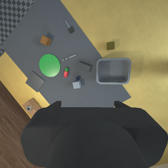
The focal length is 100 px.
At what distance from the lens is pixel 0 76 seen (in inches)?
20.22

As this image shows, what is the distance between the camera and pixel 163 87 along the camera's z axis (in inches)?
15.98

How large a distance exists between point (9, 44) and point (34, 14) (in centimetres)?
18.9

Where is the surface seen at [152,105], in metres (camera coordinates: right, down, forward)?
(0.284, 0.089, 0.431)

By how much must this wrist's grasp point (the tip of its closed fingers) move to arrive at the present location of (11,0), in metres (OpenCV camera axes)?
(-0.948, -1.111, 1.080)

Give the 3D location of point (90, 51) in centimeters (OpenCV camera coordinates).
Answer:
(2.6, -13.1, 40.8)

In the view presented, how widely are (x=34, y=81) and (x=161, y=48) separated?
21.36 inches

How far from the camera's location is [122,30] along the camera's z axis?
37.3cm

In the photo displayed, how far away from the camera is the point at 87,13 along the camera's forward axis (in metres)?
0.38

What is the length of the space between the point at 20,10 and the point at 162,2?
5.201ft

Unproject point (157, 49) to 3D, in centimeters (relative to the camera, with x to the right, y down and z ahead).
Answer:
(26.3, -12.6, 37.3)

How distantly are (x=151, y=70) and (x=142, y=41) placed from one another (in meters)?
0.12

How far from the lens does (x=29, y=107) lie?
0.48 meters

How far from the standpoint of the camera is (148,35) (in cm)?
36.6

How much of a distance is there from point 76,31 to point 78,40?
1.36 inches

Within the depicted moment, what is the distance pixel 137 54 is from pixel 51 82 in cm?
38.2

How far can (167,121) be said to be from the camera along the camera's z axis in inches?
17.35

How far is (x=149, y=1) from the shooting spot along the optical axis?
339 mm

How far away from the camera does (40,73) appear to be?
0.47 m
